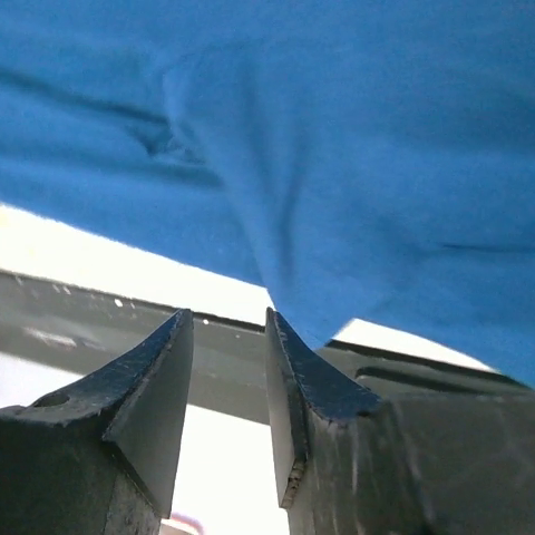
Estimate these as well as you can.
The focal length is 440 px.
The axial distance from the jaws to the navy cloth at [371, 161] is 104 millimetres.
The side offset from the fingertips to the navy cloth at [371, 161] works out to 70 millimetres right.
